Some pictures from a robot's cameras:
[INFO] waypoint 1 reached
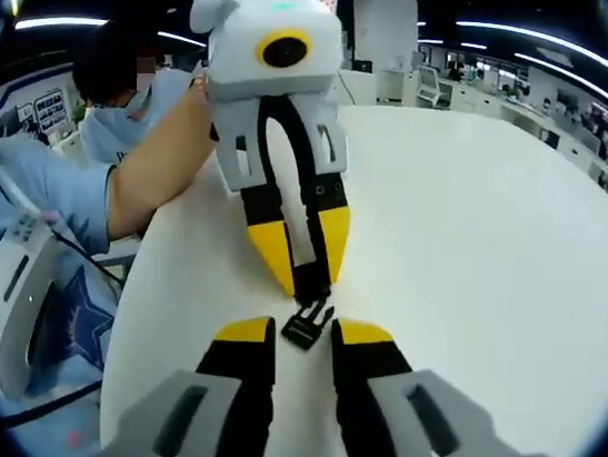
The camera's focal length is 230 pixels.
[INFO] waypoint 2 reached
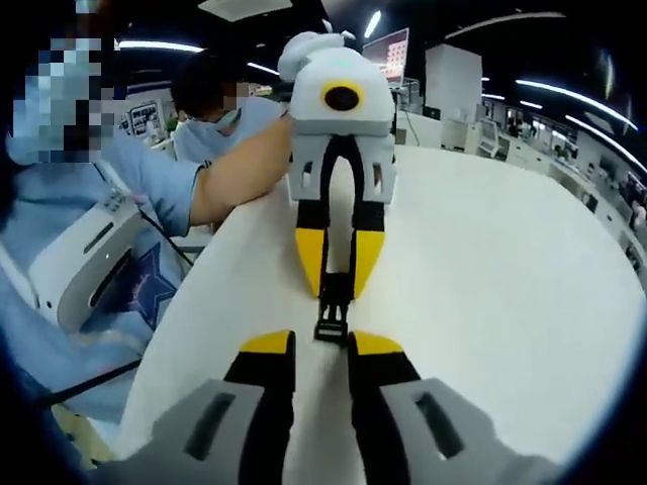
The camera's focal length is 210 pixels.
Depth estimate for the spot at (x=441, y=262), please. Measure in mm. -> About 171 millimetres.
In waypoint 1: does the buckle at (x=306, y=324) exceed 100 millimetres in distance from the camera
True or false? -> True.
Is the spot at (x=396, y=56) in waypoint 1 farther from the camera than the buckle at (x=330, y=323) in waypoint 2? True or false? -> True.
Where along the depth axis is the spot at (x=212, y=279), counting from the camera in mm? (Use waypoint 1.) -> About 154 millimetres.
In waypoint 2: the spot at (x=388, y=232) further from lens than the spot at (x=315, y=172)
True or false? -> True.
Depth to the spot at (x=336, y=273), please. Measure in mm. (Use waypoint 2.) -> About 158 millimetres.
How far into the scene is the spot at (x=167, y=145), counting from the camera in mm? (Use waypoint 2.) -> About 1987 millimetres.
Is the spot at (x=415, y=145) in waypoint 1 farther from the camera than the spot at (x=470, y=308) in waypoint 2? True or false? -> True.
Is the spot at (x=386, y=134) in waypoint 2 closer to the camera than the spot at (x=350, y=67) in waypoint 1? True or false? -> True.
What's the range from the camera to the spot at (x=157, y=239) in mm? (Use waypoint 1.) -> About 187 millimetres.
